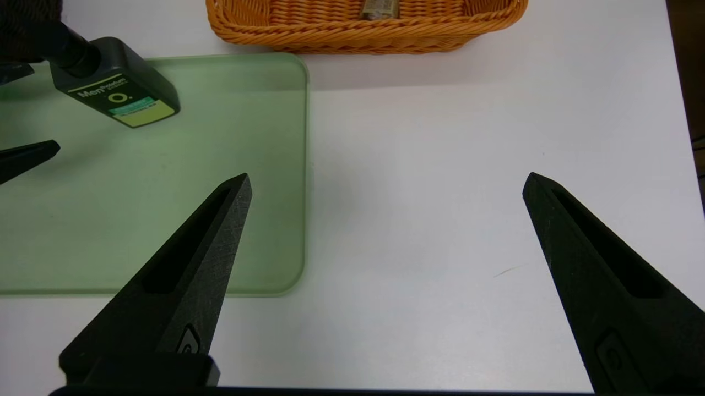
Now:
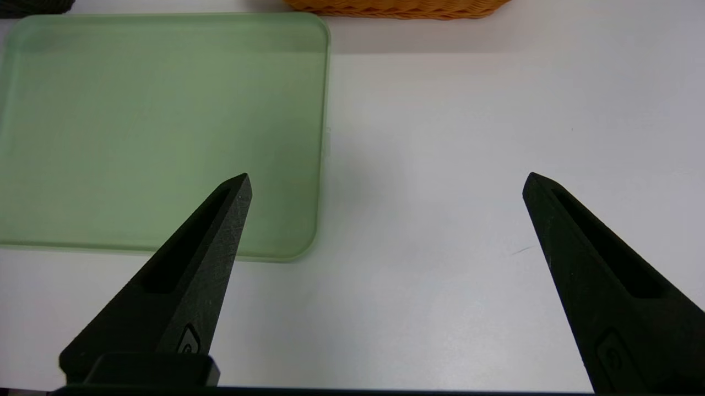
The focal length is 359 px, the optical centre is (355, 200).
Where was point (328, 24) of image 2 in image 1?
[306, 62]
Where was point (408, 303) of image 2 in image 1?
[398, 330]
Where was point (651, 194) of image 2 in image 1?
[619, 211]
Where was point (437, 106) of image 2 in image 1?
[414, 137]
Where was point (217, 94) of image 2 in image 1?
[201, 134]
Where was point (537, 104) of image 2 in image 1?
[509, 131]
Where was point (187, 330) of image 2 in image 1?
on the gripper
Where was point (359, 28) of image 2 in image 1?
[336, 64]
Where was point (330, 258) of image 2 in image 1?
[320, 289]
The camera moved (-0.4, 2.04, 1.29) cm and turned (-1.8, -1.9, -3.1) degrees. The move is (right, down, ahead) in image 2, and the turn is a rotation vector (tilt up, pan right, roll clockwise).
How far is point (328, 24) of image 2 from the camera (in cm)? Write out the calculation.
Match in image 1: (306, 62)
Lens distortion: small
Without the rotation = (306, 62) rotated by (1.8, 1.9, 3.1) degrees = (325, 47)
Parallax in y = 47 - 24 = 23 px
Pixels from centre = 47 - 200 = -153 px
Depth = (focal length × move down - pixels from centre × move ahead) / parallax = (359 × 2.04 - (-153) × 1.29) / 23 = (732.36 - (-197.37)) / 23 = 929.73 / 23 = 40.4 cm
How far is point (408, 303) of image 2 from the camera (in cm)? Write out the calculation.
Match in image 1: (398, 330)
Lens distortion: small
Without the rotation = (398, 330) rotated by (1.8, 1.9, 3.1) degrees = (403, 320)
Parallax in y = 320 - 303 = 17 px
Pixels from centre = 320 - 200 = 120 px
Depth = (focal length × move down - pixels from centre × move ahead) / parallax = (359 × 2.04 - 120 × 1.29) / 17 = (732.36 - 154.8) / 17 = 577.56 / 17 = 34.0 cm
